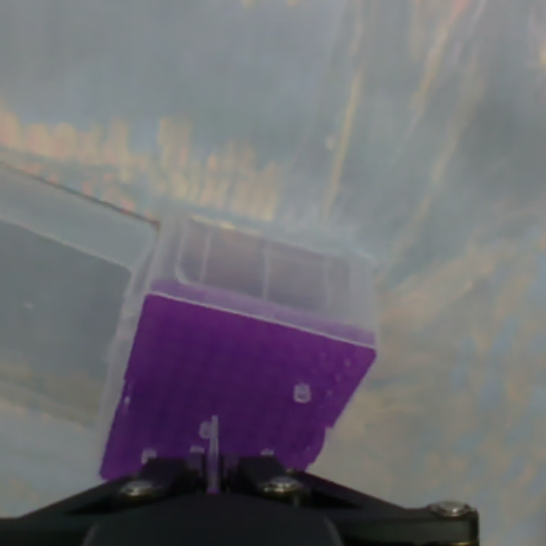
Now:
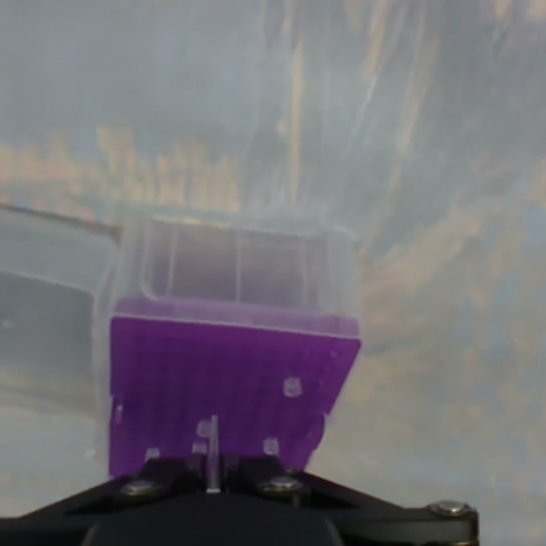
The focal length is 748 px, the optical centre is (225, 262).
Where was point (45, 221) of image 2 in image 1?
[89, 205]
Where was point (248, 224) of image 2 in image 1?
[278, 236]
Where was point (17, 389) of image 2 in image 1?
[17, 379]
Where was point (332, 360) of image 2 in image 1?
[345, 370]
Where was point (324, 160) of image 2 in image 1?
[361, 181]
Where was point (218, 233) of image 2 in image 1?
[248, 240]
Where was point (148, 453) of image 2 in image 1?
[145, 455]
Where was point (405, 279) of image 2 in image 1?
[414, 313]
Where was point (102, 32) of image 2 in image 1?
[185, 28]
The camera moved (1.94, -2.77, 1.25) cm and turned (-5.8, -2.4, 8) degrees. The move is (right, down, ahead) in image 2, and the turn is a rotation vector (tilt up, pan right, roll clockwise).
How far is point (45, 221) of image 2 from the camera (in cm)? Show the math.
In image 1: (89, 205)
Lens distortion: small
Without the rotation = (89, 205) rotated by (5.8, 2.4, -8) degrees = (108, 146)
Shift in y = 146 − 221 = -75 px
Pixels from centre = 146 − 262 = -116 px
Depth = (focal length × move down − pixels from centre × move ahead) / shift = (748 × (-2.77) − (-116) × 1.25) / (-75) = (-2071.96 − (-145)) / (-75) = -1926.96 / (-75) = 25.7 cm
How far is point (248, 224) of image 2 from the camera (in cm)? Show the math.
In image 1: (278, 236)
Lens distortion: small
Without the rotation = (278, 236) rotated by (5.8, 2.4, -8) degrees = (301, 150)
Shift in y = 150 − 224 = -74 px
Pixels from centre = 150 − 262 = -112 px
Depth = (focal length × move down − pixels from centre × move ahead) / shift = (748 × (-2.77) − (-112) × 1.25) / (-74) = (-2071.96 − (-140)) / (-74) = -1931.96 / (-74) = 26.1 cm
